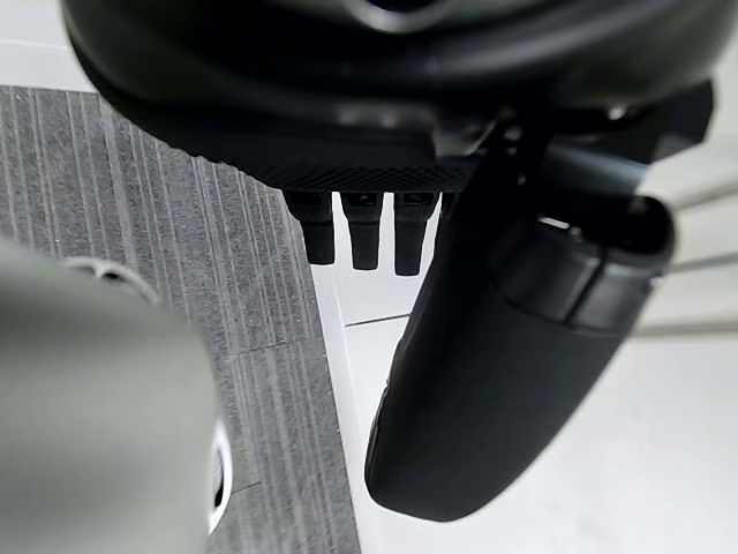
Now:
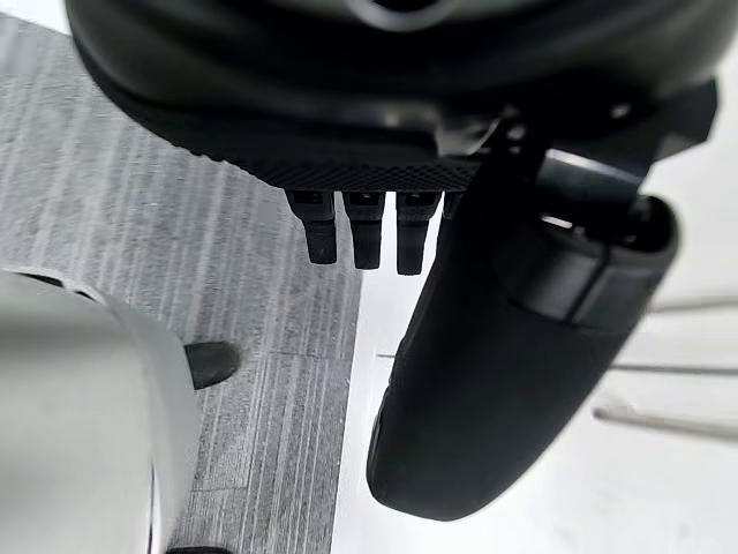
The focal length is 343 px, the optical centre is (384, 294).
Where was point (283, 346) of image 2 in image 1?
[251, 344]
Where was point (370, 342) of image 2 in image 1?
[335, 315]
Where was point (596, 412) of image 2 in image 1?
hidden
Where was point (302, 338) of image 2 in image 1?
[268, 330]
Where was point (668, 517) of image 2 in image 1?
[623, 408]
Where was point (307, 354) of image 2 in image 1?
[277, 344]
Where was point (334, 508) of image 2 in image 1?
[347, 468]
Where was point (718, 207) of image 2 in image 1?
hidden
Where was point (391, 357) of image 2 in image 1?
[360, 324]
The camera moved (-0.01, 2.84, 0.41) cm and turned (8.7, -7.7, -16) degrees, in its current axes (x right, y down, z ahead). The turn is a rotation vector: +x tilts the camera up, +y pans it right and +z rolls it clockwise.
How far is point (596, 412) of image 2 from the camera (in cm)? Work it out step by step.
In image 1: hidden, so can't triangulate
Depth by eye ≈ 22.4 cm
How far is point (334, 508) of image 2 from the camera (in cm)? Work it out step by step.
In image 1: (347, 468)
Lens distortion: small
With the camera's turn undone = (347, 468) rotated by (-8.7, 7.7, 16) degrees = (334, 523)
Disparity in y = 523 - 508 = 15 px
Pixels from centre = 523 - 294 = 229 px
Depth = (focal length * move down - pixels from centre * move ahead) / disparity = (343 * 2.84 - 229 * 0.41) / 15 = (974.12 - 93.89) / 15 = 880.23 / 15 = 58.7 cm
